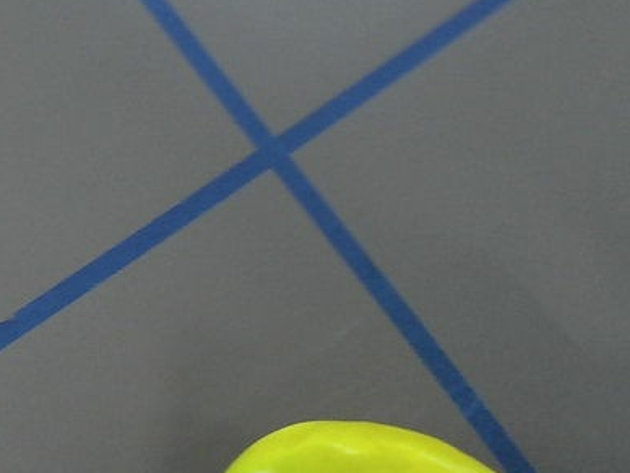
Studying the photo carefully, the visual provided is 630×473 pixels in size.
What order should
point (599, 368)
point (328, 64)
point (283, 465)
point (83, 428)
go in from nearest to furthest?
point (283, 465) → point (83, 428) → point (599, 368) → point (328, 64)

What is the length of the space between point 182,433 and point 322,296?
3.22 inches

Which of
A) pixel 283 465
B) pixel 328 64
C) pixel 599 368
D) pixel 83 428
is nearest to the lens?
pixel 283 465

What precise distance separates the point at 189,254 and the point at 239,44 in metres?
0.102

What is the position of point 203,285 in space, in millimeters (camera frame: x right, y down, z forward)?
(-48, 21, 324)

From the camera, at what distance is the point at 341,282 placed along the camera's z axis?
1.079 feet

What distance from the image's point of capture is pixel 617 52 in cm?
36.5

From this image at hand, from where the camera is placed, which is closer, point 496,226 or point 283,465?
point 283,465

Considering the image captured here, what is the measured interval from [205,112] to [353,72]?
0.234 feet

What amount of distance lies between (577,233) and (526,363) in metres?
0.064

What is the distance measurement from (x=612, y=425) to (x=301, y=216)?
160mm

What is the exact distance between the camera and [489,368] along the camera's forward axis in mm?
325

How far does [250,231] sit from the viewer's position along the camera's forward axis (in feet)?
1.085

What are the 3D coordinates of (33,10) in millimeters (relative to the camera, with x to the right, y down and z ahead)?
(-131, -105, 347)

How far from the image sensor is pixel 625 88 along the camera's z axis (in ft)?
1.184

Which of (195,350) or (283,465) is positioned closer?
(283,465)

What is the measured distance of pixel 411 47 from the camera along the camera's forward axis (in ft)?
1.172

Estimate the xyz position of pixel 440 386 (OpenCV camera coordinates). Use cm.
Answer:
(5.3, 6.4, 32.2)

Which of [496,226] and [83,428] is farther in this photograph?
[496,226]

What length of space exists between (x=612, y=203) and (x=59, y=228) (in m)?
0.248

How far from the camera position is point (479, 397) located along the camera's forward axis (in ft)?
1.057

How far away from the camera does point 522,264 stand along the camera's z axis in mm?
337

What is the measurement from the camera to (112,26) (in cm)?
34.8
